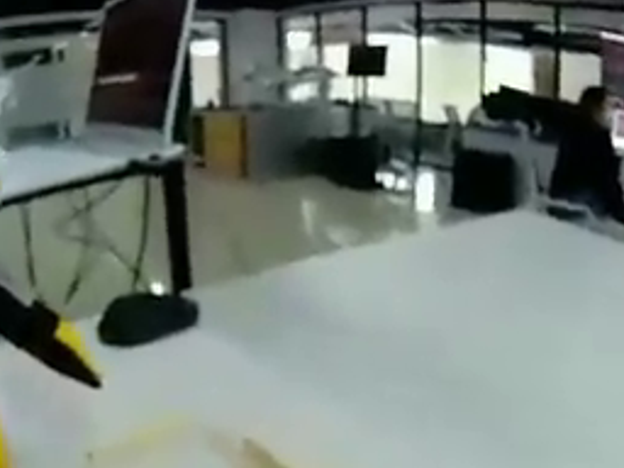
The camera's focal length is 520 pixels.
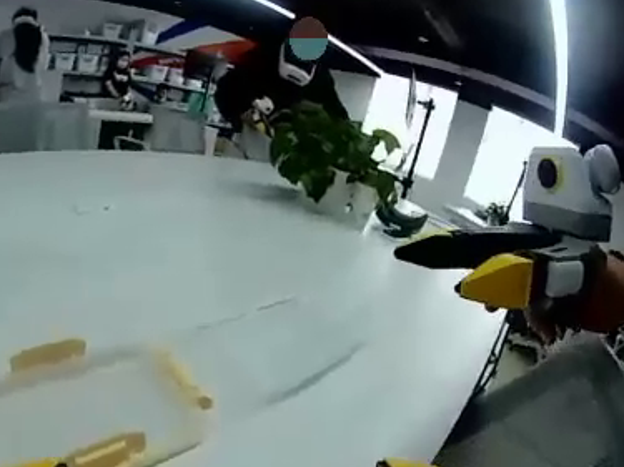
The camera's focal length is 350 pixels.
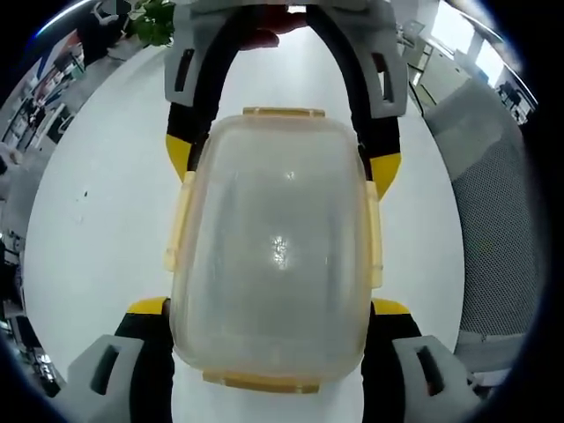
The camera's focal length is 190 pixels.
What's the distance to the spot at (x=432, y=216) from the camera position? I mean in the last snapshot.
0.17 m
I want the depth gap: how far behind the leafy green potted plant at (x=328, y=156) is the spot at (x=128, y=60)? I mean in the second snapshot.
3.41 m
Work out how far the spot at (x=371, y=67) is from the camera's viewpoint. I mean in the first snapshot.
4.69 m
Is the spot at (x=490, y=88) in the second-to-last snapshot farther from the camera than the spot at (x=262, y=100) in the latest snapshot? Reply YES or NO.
YES
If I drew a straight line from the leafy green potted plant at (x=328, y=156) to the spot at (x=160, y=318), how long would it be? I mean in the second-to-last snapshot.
0.65 m
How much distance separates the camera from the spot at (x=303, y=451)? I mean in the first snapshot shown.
0.32 m
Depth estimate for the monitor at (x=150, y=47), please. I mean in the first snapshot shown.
0.64 m
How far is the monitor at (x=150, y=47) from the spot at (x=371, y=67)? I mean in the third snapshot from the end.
4.34 m
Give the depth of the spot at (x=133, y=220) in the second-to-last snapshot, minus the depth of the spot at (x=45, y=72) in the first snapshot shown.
-4.15 m
